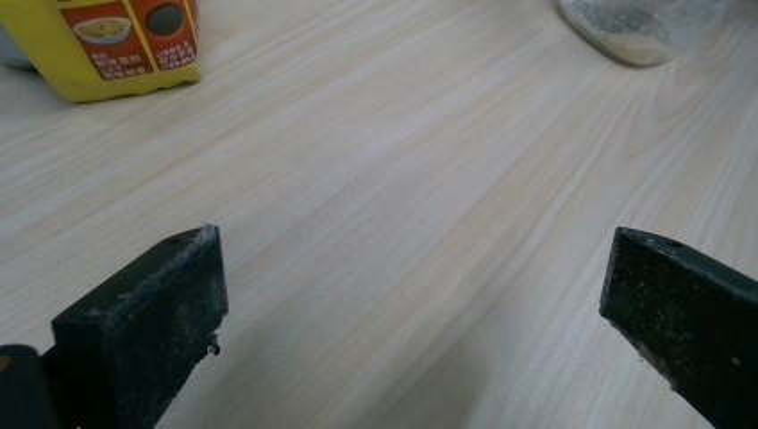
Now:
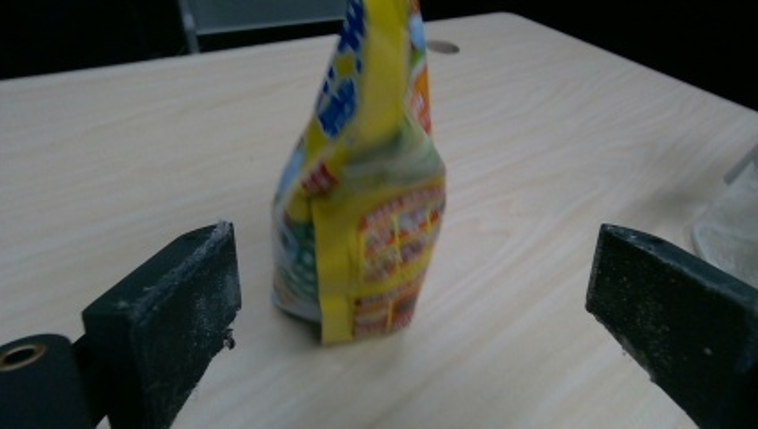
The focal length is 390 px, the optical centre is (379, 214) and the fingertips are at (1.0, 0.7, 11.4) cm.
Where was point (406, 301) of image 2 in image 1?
[162, 12]
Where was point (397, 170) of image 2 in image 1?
out of view
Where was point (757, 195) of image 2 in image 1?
out of view
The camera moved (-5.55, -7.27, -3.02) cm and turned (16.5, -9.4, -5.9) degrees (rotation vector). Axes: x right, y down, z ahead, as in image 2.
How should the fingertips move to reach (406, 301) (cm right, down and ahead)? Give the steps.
Same point in image 1: (162, 12)
Lens distortion: small
With the camera's turn undone = (162, 12) rotated by (-16.5, 9.4, 5.9) degrees = (269, 133)
Parallax in y = 133 − 301 = -168 px
Pixels from centre = 133 − 214 = -81 px
Depth = (focal length × move down − pixels from centre × move ahead) ÷ parallax = (390 × (-7.27) − (-81) × (-3.02)) ÷ (-168) = (-2835.3 − 244.62) ÷ (-168) = -3079.92 ÷ (-168) = 18.3 cm
Right of the camera = (x − centre x) × depth ÷ focal length = (406 − 379) × 18.3 ÷ 390 = 1.3 cm
Down from the camera = (y − centre y) × depth ÷ focal length = (301 − 214) × 18.3 ÷ 390 = 4.1 cm
Offset = (right, down, depth) − fingertips = (1.3, 4.1, 18.3) − (1.0, 0.7, 11.4) = (0.3, 3.4, 6.9) cm
Is that point where the fingertips would close? no
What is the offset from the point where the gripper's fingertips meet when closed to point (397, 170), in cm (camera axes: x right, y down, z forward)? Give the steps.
Same point in image 1: out of view, so can't triangulate
Depth ≈ 12.1 cm
Right of the camera = (x − centre x) × depth ÷ focal length = (397 − 379) × 12.1 ÷ 390 = 0.6 cm
Down from the camera = (y − centre y) × depth ÷ focal length = (170 − 214) × 12.1 ÷ 390 = -1.4 cm
Offset = (right, down, depth) − fingertips = (0.6, -1.4, 12.1) − (1.0, 0.7, 11.4) = (-0.4, -2.1, 0.7) cm
Is that point where the fingertips would close? maybe
